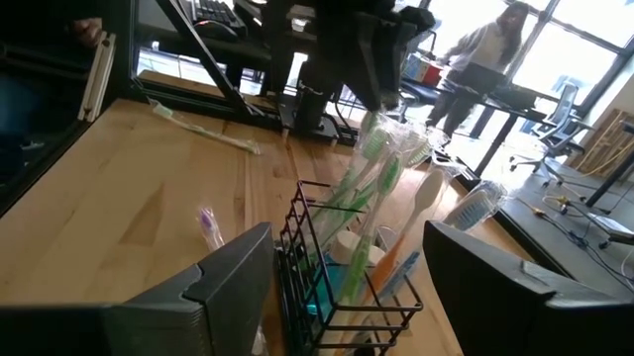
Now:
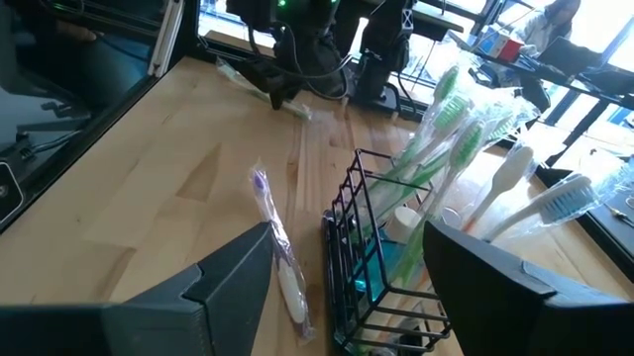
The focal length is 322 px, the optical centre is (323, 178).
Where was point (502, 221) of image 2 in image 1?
hidden
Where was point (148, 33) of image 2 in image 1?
[74, 76]
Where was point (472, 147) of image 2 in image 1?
[393, 175]
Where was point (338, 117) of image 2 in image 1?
[280, 148]
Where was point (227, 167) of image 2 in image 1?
[172, 208]
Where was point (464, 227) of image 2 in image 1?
[397, 243]
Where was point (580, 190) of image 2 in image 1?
[479, 202]
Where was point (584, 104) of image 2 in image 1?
[499, 118]
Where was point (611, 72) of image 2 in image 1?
[515, 90]
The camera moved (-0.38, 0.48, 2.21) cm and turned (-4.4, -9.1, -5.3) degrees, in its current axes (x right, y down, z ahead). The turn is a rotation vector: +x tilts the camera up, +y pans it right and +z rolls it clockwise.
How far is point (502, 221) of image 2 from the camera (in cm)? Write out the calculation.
Same point in image 1: hidden, so can't triangulate
Estimated depth: about 20.1 cm
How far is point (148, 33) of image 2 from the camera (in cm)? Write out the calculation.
Same point in image 1: (74, 76)
Lens distortion: small
Corrected for the turn = (74, 76) rotated by (4.4, 9.1, 5.3) degrees = (152, 41)
Shift in y = 41 - 33 = 8 px, too small to triangulate
Estimated depth: about 55.6 cm
